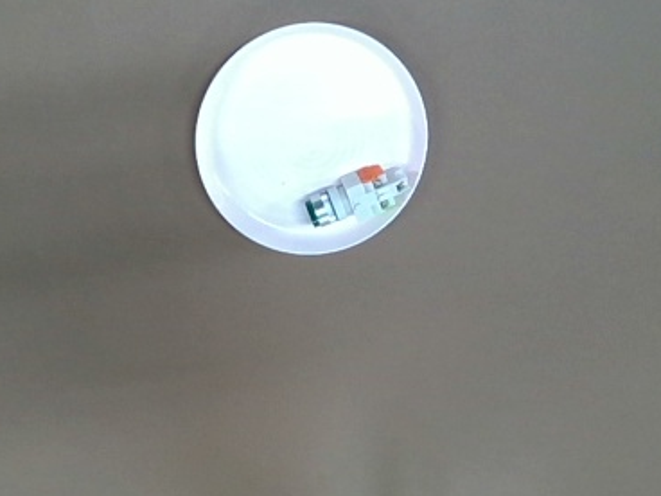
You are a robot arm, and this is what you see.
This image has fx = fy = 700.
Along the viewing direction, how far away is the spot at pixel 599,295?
25.9 inches
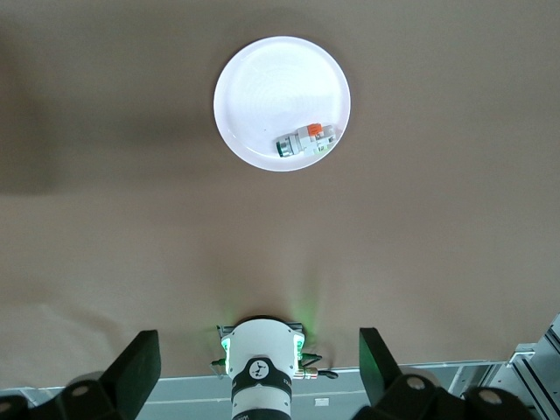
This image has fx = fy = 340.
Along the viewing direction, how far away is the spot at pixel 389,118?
19.3 inches
